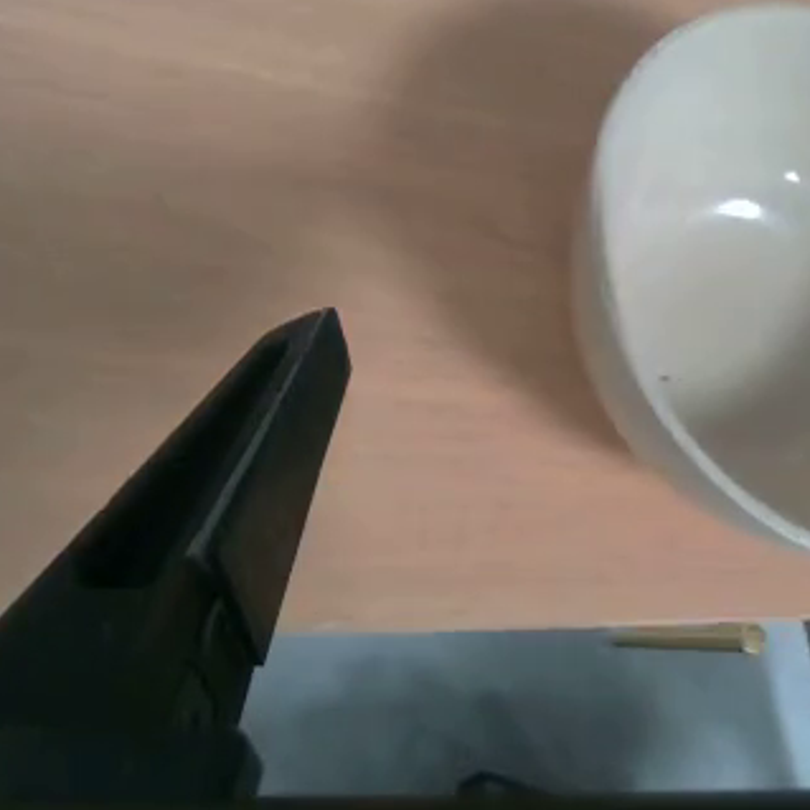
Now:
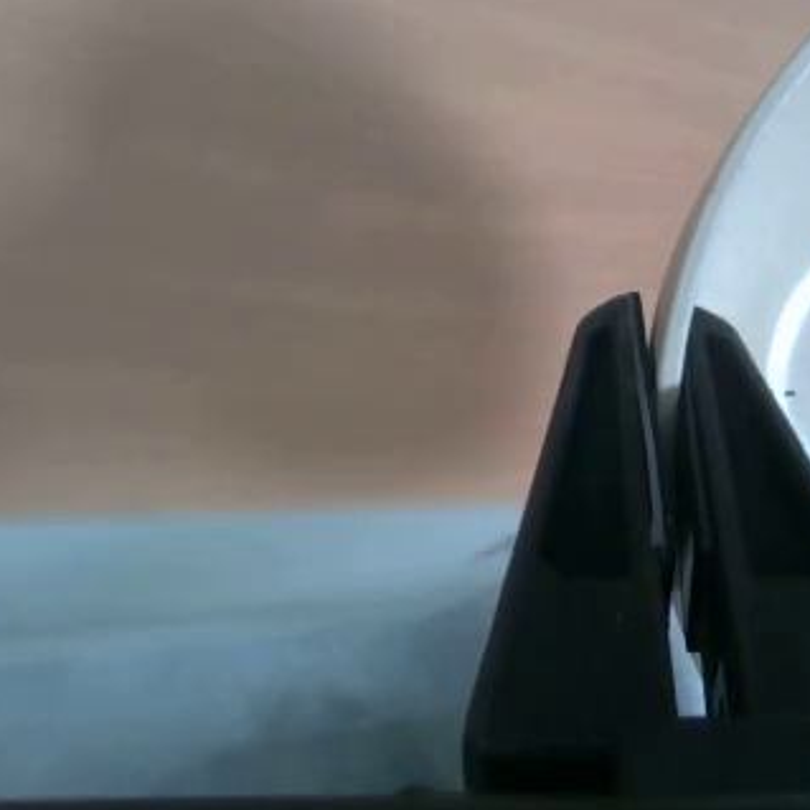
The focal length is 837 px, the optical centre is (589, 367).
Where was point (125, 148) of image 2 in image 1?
[202, 231]
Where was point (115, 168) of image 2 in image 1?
[189, 257]
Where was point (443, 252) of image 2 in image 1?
[549, 350]
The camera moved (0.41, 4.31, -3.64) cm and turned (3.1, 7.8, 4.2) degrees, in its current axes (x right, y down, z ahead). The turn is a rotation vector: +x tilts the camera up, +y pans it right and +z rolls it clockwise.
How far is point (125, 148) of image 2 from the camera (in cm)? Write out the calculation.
Match in image 1: (202, 231)
Lens distortion: small
With the camera's turn undone = (202, 231) rotated by (-3.1, -7.8, -4.2) degrees = (49, 303)
Disparity in y = 303 − 148 = 155 px
Pixels from centre = 303 − 367 = -64 px
Depth = (focal length × move down − pixels from centre × move ahead) ÷ disparity = (837 × 4.31 − (-64) × (-3.64)) ÷ 155 = (3607.47 − 232.96) ÷ 155 = 3374.51 ÷ 155 = 21.8 cm
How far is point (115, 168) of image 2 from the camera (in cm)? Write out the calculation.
Match in image 1: (189, 257)
Lens distortion: small
With the camera's turn undone = (189, 257) rotated by (-3.1, -7.8, -4.2) degrees = (35, 332)
Disparity in y = 332 − 168 = 164 px
Pixels from centre = 332 − 367 = -35 px
Depth = (focal length × move down − pixels from centre × move ahead) ÷ disparity = (837 × 4.31 − (-35) × (-3.64)) ÷ 164 = (3607.47 − 127.4) ÷ 164 = 3480.07 ÷ 164 = 21.2 cm
